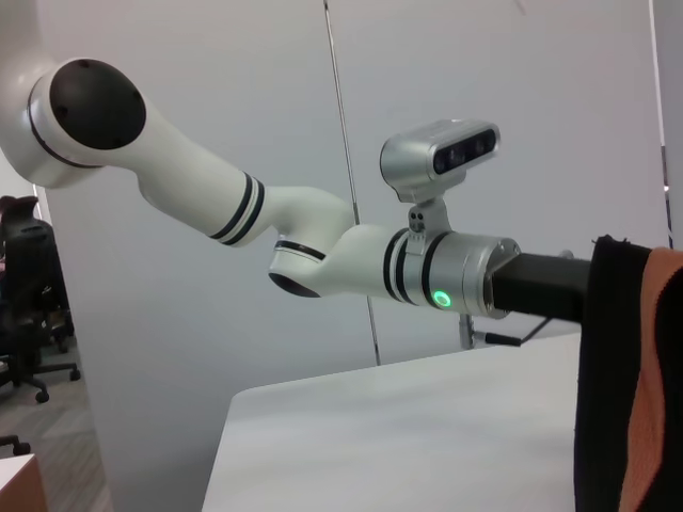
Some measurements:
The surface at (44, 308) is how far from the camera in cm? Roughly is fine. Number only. 312
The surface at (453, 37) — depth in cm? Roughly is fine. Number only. 84
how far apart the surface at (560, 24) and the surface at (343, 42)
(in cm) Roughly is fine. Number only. 29
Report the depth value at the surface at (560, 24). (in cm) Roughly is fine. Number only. 85
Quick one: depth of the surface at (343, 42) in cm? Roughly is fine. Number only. 83
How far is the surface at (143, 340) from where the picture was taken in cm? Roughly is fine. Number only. 89
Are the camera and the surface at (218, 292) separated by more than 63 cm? Yes
